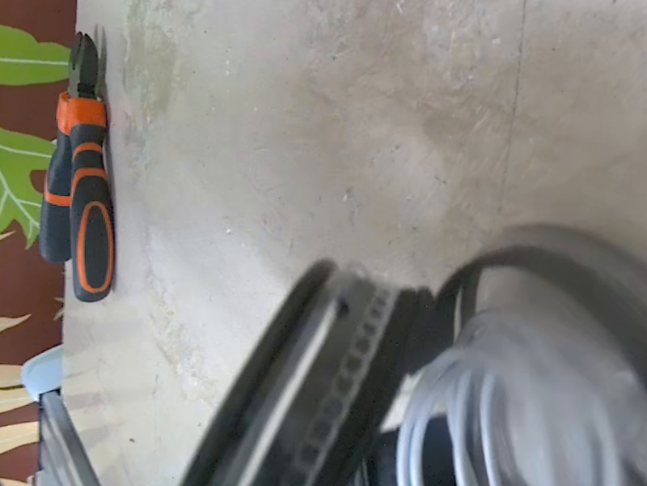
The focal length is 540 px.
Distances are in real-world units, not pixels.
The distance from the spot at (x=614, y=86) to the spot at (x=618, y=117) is 0.7 cm.
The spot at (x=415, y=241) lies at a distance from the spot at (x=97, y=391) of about 37.0 cm.
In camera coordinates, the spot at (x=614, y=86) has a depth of 10.8 cm.
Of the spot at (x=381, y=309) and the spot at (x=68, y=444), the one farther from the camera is the spot at (x=68, y=444).
